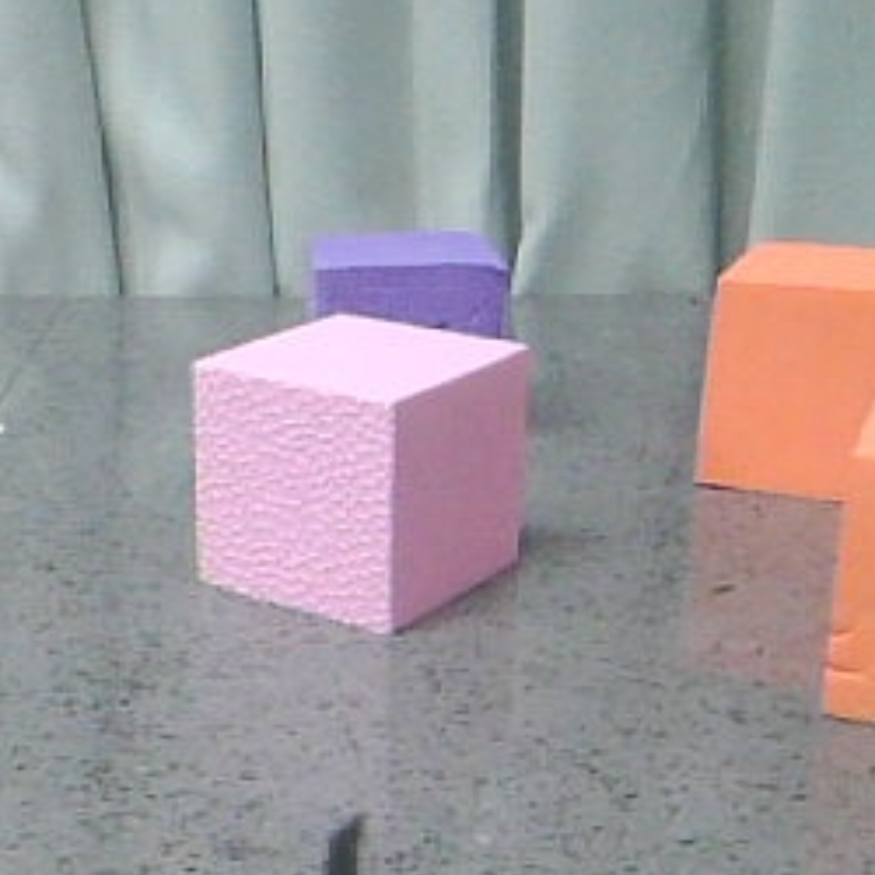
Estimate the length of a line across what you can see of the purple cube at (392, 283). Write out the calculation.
Real size: about 5.9 cm
Edge pixels: (316, 283), (505, 283)
Size in the image = 505 - 316 = 189 px
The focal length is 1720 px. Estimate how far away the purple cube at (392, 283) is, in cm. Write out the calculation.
Distance from the camera = focal length * real size / size in the image = 1720 * 5.9 / 189 = 53.7 cm
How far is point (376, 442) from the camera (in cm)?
40.0
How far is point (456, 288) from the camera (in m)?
0.536
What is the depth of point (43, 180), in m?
0.742
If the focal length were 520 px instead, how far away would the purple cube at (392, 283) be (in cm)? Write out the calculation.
Distance from the camera = focal length * real size / size in the image = 520 * 5.9 / 189 = 16.2 cm
